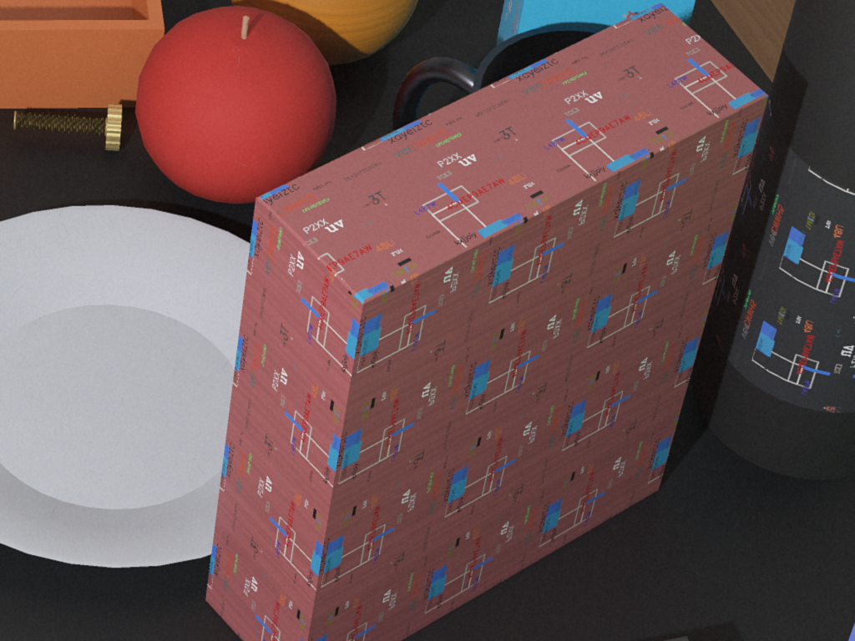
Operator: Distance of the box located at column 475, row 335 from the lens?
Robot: Approximately 108 cm.
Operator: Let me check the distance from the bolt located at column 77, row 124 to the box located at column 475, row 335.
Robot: Approximately 32 cm.
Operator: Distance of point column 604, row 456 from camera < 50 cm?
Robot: No.
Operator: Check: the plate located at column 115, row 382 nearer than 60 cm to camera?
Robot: No.
